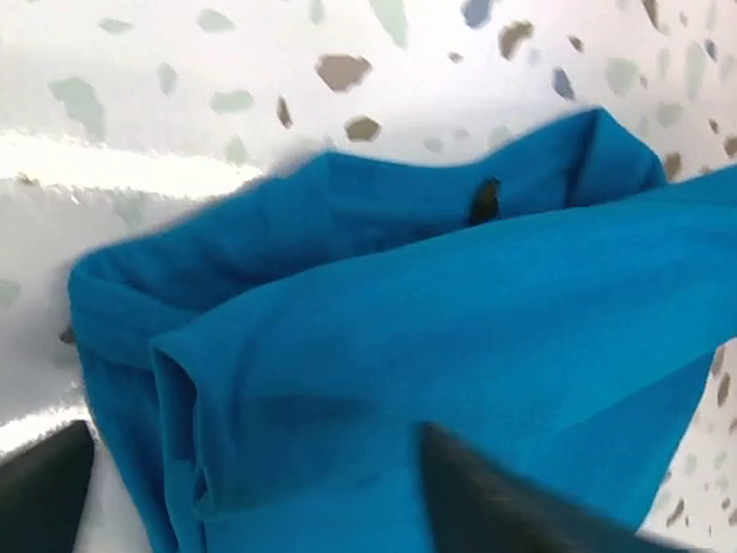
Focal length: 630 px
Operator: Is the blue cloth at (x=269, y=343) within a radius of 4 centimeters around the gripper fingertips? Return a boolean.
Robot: True
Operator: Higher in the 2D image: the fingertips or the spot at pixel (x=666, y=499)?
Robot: The fingertips
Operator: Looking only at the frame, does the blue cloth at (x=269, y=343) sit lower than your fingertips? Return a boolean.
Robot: False
